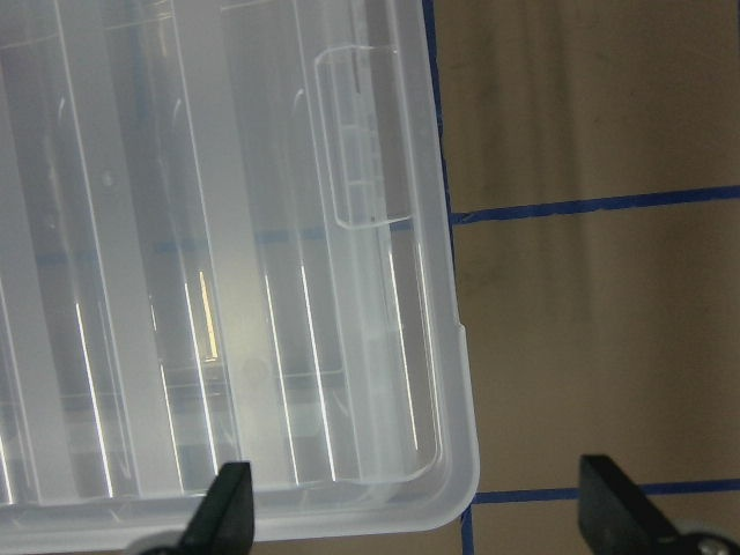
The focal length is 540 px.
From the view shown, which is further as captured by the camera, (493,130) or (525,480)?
(525,480)

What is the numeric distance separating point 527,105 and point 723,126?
149 millimetres

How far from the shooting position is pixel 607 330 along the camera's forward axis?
43.4 cm

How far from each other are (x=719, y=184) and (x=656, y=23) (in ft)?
0.43

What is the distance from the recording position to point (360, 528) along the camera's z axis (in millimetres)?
358

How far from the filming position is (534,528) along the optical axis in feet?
1.50

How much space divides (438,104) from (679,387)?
0.30 meters

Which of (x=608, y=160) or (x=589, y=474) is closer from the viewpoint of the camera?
(x=589, y=474)

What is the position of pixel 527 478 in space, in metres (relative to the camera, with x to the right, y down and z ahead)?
(0.131, 0.169, 0.452)

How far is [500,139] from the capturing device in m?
0.42

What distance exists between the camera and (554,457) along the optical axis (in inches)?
17.64

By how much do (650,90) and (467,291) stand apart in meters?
0.21

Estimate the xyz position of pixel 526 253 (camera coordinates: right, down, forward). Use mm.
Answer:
(124, -19, 433)

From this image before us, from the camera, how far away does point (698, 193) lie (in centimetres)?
41.7

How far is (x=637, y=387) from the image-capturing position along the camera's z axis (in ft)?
1.43

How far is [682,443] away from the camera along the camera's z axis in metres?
0.44

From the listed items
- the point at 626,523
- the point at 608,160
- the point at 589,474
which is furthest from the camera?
the point at 608,160

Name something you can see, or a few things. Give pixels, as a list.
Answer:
- notch (360,139)
